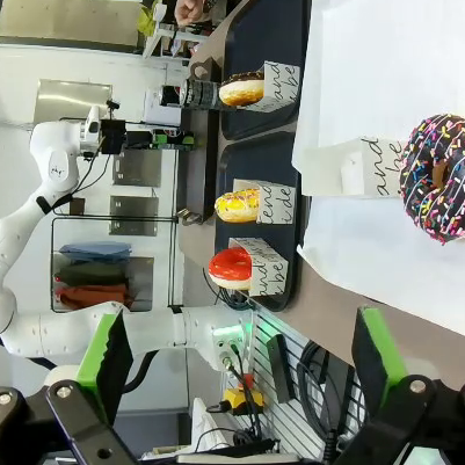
For the white paper @ x=269, y=267 to get to the chocolate sprinkled donut @ x=450, y=174, it must be dragged across the image to the right.
For the chocolate sprinkled donut @ x=450, y=174 versus the white paper @ x=269, y=267 in the camera frame, the vertical direction is up.
As the camera sees it, getting the white paper @ x=269, y=267 to the yellow-iced donut @ x=235, y=206 takes a move of 45 mm left, 81 mm up and 1 mm back.
toward the yellow-iced donut @ x=235, y=206, the camera-relative depth direction for the chocolate sprinkled donut @ x=450, y=174: farther
